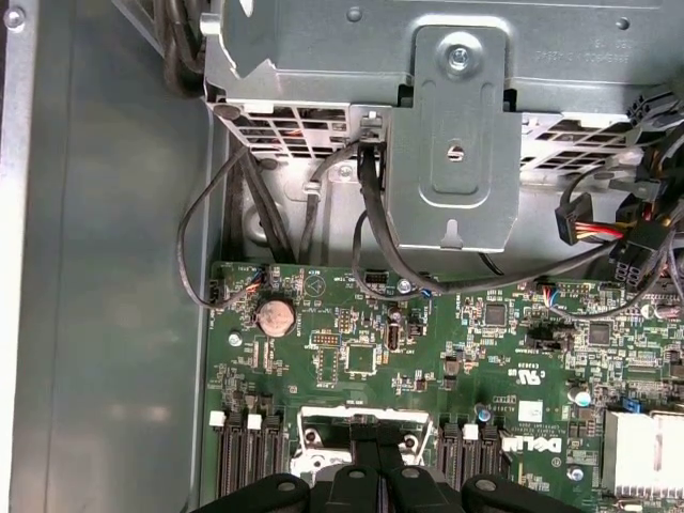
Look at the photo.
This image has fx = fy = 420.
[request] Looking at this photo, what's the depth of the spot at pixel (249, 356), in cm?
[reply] 24.3cm
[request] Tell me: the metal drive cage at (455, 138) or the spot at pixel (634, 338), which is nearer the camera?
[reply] the metal drive cage at (455, 138)
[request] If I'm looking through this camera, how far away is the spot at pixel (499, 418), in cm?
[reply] 23.6cm
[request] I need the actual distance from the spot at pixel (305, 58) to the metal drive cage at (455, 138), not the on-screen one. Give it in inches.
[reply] 2.6in
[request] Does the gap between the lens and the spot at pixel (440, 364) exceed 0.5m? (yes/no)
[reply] no
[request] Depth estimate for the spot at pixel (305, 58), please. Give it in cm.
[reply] 16.1cm
